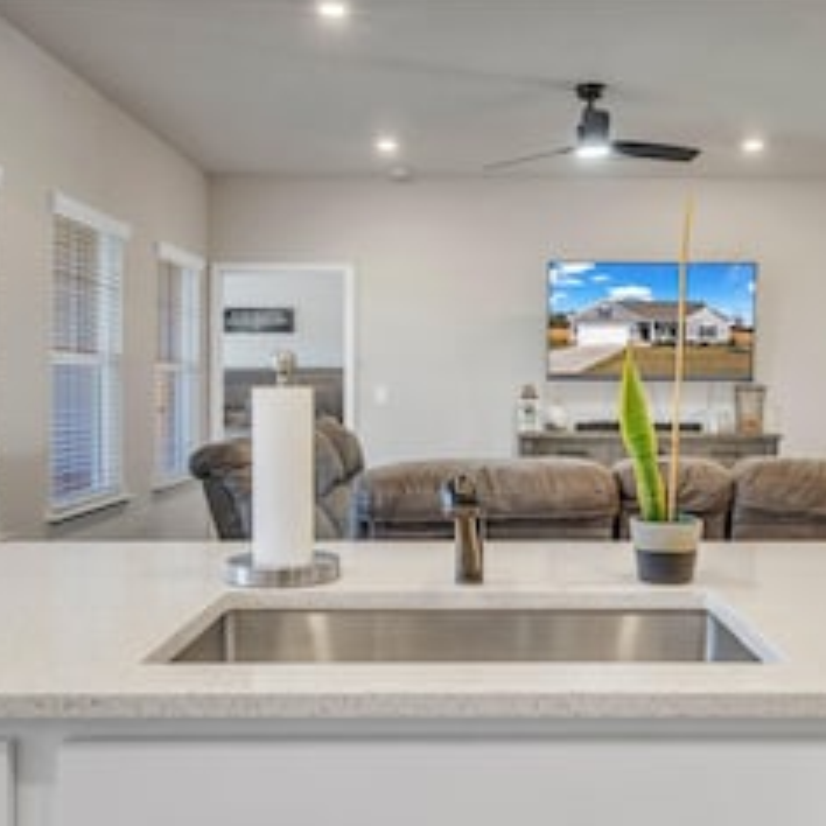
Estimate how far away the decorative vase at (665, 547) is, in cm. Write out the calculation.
Edge pixels: (630, 537), (701, 537)
Real span ≈ 10.7 cm
Span in pixels = 701 − 630 = 71 px
Focal length ≈ 1100 px
Distance from the camera = focal length × real span ÷ span in pixels = 1100 × 10.7 ÷ 71 = 165.8 cm
